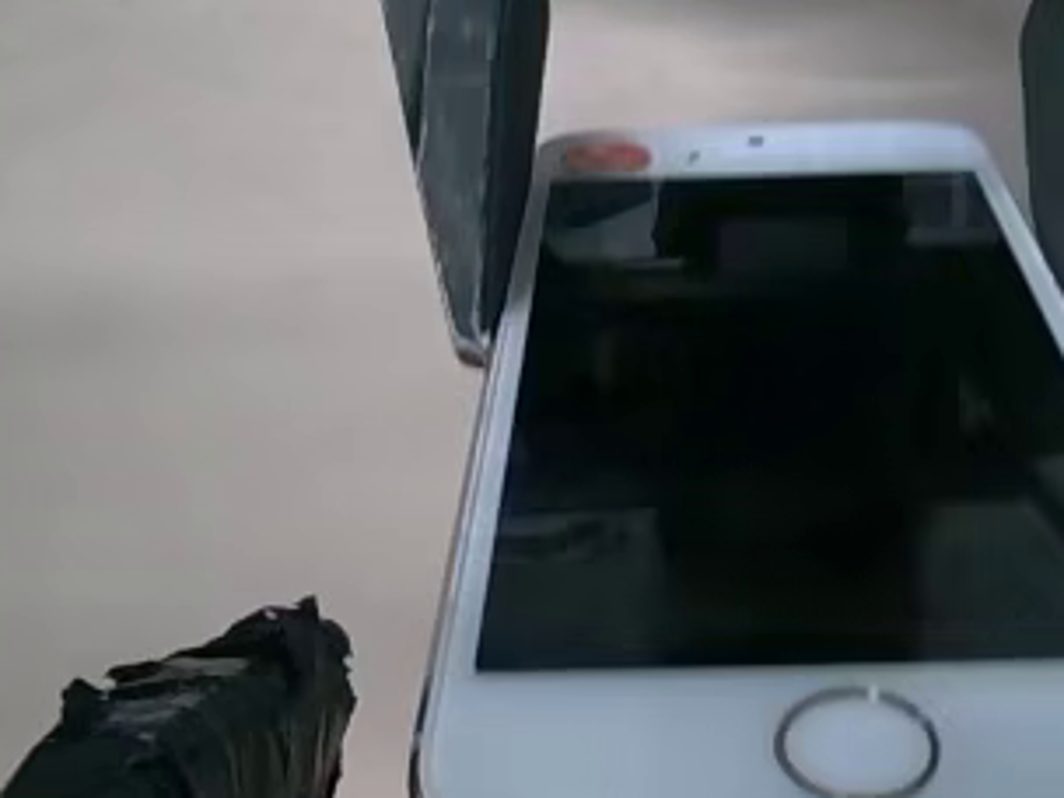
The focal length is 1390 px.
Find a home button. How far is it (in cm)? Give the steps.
Position in the image: (862, 747)
Edge pixels: (775, 747), (939, 747)
Size in the image = 939 - 775 = 164 px
Actual size ~ 1.1 cm
Depth = focal length * actual size / size in the image = 1390 * 1.1 / 164 = 9.3 cm
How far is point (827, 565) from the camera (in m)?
0.112
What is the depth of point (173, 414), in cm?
19.5
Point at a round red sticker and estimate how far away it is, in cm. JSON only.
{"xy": [603, 152], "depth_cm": 16.5}
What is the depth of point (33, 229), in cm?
21.4
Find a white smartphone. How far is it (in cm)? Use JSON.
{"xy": [831, 617], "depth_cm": 10.7}
